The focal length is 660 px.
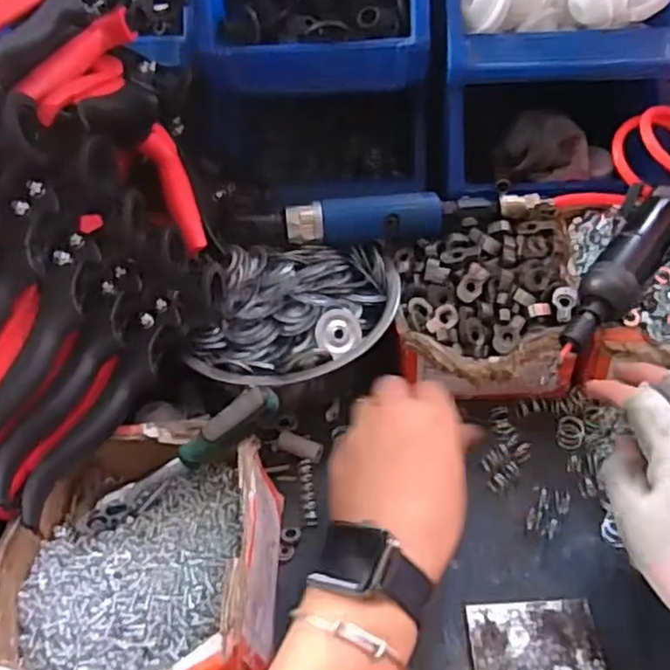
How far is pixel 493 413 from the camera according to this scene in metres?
0.501

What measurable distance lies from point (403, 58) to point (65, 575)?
1.484 ft

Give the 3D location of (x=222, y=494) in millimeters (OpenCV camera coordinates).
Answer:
(-73, 103, 448)

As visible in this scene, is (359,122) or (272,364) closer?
(272,364)

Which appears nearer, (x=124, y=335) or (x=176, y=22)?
(x=124, y=335)

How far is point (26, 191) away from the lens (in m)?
0.406

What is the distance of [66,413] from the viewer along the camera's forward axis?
42.2 centimetres

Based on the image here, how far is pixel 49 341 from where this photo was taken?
1.358 ft

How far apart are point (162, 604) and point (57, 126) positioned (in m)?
0.299

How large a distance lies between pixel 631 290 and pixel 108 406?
0.359m

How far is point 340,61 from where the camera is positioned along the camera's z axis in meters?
0.548

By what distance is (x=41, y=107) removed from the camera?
16.08 inches

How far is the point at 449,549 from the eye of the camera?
35.5 centimetres

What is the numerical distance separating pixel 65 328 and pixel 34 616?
165 millimetres

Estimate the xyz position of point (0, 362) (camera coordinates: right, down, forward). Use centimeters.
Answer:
(-19.7, 1.5, 40.2)

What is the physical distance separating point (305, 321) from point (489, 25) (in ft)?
0.948

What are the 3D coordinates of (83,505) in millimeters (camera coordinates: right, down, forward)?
(-166, 112, 458)

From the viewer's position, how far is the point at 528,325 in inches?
19.19

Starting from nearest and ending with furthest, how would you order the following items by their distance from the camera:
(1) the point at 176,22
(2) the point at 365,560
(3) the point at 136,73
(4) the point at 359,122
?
(2) the point at 365,560
(3) the point at 136,73
(1) the point at 176,22
(4) the point at 359,122

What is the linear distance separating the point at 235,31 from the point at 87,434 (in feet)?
1.146

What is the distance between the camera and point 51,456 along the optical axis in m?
0.413

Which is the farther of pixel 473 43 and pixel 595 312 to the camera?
pixel 473 43

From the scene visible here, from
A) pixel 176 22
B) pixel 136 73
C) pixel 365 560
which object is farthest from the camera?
pixel 176 22
